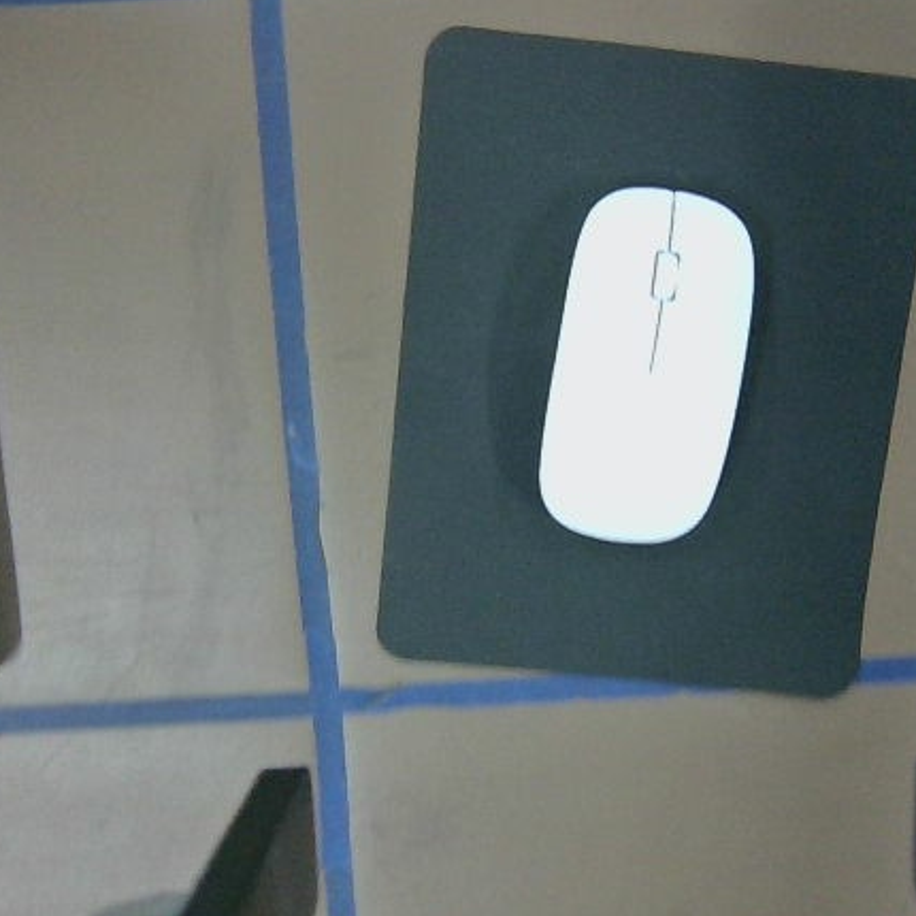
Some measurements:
[request] Sideways adjustment for the mouse, in centimeters?
[reply] right: 2.4
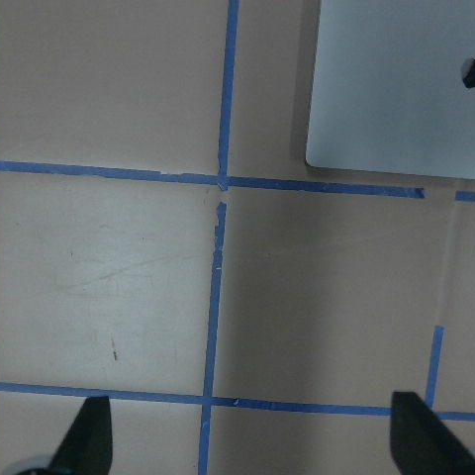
[request] Sideways adjustment for the notebook near <417, 89>, in centimeters?
[reply] right: 18.5
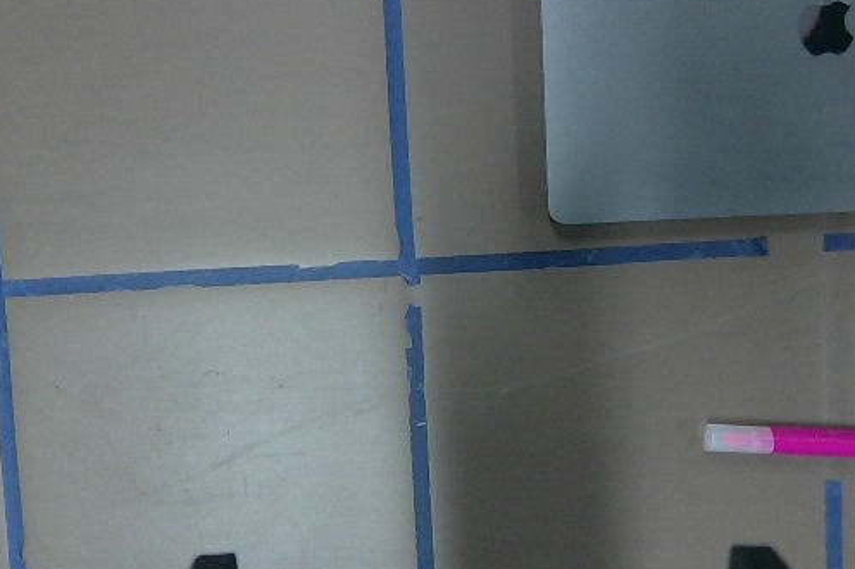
[request] Sideways adjustment for the pen near <821, 445>, in centimeters?
[reply] right: 21.8
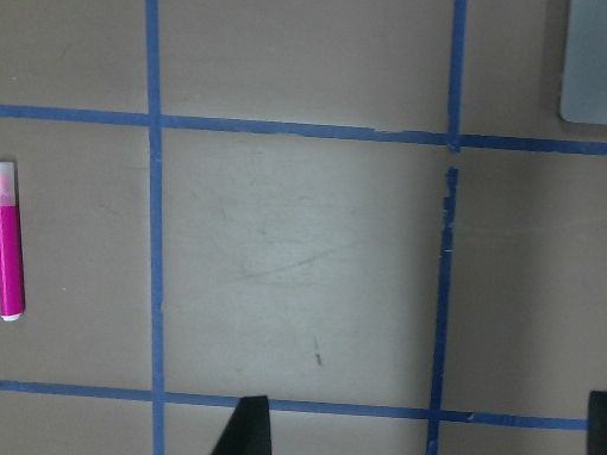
[request] Sideways adjustment for the pen, in centimeters?
[reply] left: 32.4
